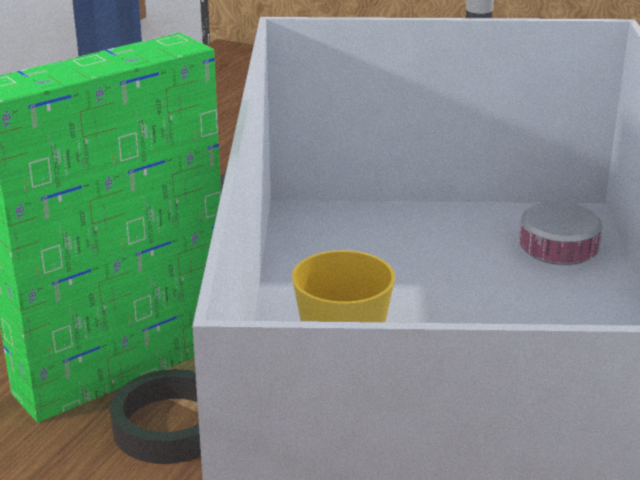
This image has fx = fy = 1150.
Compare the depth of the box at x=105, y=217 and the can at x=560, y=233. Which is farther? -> the can
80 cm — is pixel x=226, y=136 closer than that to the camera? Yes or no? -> no
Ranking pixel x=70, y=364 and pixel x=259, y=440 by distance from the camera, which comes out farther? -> pixel x=70, y=364
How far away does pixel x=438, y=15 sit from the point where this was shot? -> about 165 cm
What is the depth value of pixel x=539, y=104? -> about 127 cm
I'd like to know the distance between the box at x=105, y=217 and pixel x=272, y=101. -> about 38 cm
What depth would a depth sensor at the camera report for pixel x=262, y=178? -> about 120 cm
